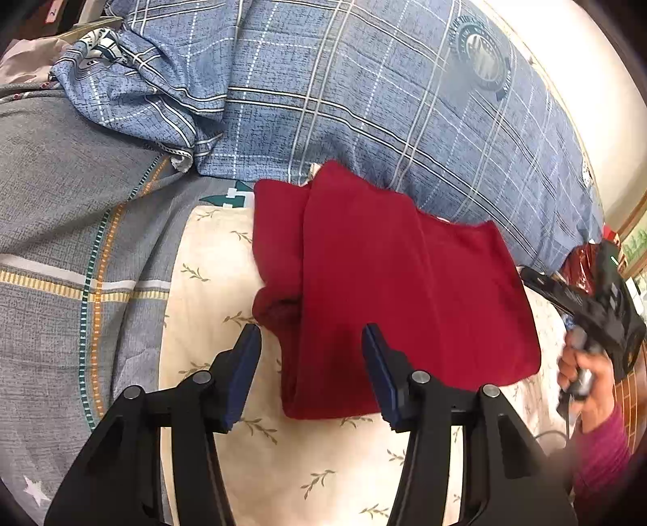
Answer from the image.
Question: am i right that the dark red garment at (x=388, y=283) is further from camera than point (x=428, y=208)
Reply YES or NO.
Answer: NO.

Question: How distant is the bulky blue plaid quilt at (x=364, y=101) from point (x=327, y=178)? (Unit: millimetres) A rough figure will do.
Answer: 111 millimeters.

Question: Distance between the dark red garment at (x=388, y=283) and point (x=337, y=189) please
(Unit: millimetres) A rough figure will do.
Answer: 104 millimeters.

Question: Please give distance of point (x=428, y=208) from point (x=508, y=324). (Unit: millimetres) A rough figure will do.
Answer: 204 millimeters.

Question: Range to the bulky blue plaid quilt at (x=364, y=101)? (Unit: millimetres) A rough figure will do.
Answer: 238 millimeters.

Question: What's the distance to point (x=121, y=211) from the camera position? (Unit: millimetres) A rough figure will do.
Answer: 141 millimeters.

